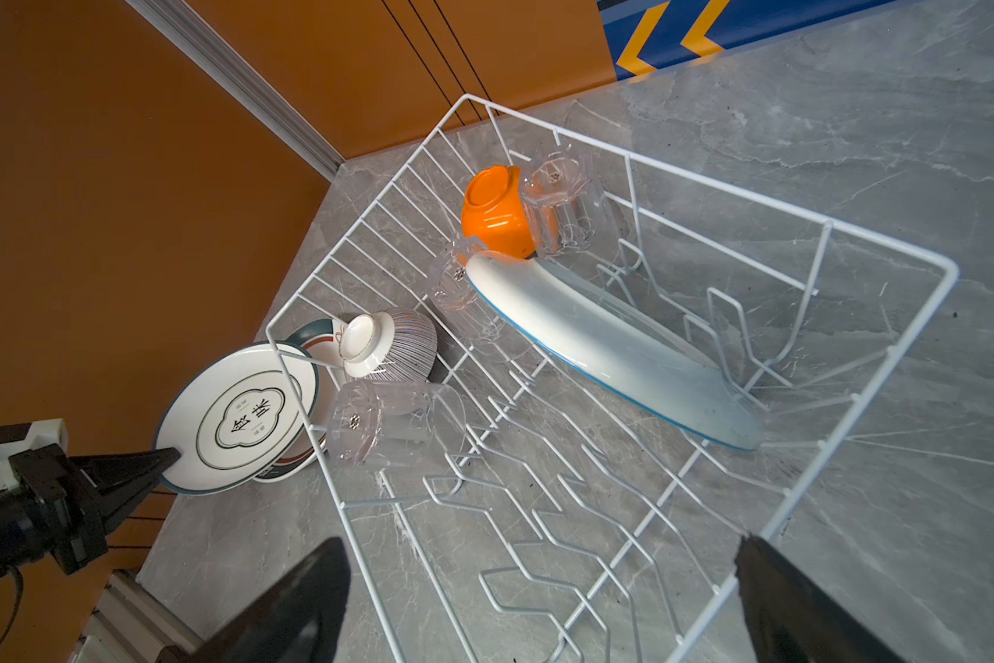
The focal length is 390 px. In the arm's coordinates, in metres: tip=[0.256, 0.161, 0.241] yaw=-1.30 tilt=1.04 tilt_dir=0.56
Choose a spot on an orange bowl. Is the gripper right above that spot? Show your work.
Orange bowl: at (494, 219)
Spot straight below the gripper: (681, 561)
Gap right in the picture ≈ -0.124 m
Gap up in the picture ≈ 0.289 m
Picture right, in the arm's axes = (cos(yaw), sin(yaw)) = (cos(-1.30), sin(-1.30)) = (0.267, -0.964)
Picture up, in the arm's axes = (-sin(yaw), cos(yaw)) = (0.964, 0.267)
Move = gap right × picture right + gap up × picture up = -0.124 × (0.267, -0.964) + 0.289 × (0.964, 0.267) = (0.245, 0.197) m
Goal = tip + move = (0.256, 0.161) + (0.245, 0.197) = (0.501, 0.358) m
Length of the move = √(0.245² + 0.197²) = 0.314 m
Lined up (within 0.02 m)? 0.314 ≥ 0.02, so no
